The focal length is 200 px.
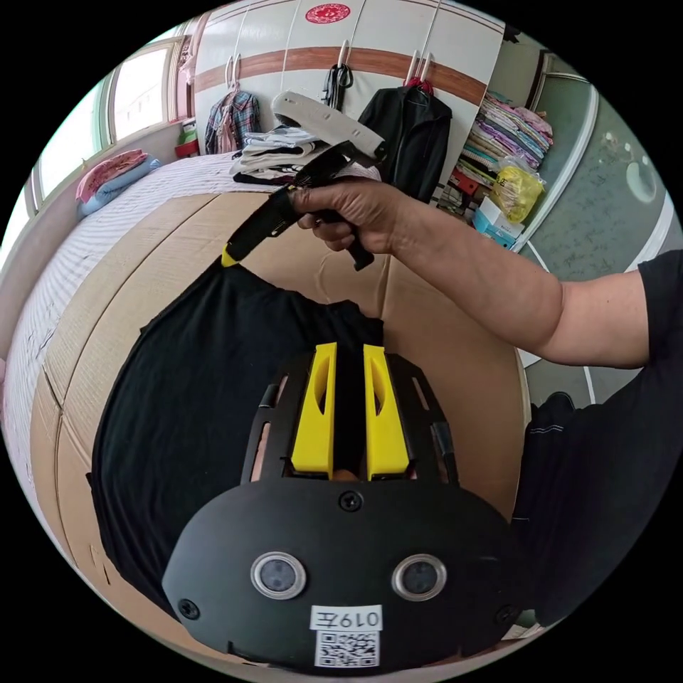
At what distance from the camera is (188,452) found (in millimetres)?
170

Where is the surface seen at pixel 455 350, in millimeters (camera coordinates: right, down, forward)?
(183, 8, 302)

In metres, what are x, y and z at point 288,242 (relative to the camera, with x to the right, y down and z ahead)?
(-0.113, -0.205, 0.364)

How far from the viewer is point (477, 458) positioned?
0.746 feet

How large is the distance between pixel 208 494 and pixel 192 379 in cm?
14.1

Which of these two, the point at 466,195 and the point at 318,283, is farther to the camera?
the point at 466,195

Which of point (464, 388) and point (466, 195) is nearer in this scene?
point (464, 388)

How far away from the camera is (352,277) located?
13.27 inches

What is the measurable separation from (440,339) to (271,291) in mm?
276

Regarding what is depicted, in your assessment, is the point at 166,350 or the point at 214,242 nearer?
the point at 166,350

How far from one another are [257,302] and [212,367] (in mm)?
109

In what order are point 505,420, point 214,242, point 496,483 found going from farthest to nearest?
point 214,242 > point 505,420 > point 496,483

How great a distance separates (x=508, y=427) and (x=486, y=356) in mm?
131

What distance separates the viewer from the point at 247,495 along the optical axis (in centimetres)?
4.6

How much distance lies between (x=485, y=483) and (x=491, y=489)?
18mm

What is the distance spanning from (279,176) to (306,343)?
662 mm

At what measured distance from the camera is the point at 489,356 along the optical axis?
309 mm

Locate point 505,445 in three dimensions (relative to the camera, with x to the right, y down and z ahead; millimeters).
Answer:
(262, 164, 239)

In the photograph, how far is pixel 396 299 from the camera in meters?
0.33

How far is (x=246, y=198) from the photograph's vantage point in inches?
18.04

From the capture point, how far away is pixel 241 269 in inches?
11.71

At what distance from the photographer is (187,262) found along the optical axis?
12.47 inches

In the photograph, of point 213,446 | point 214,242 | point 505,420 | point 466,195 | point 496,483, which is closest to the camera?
point 213,446
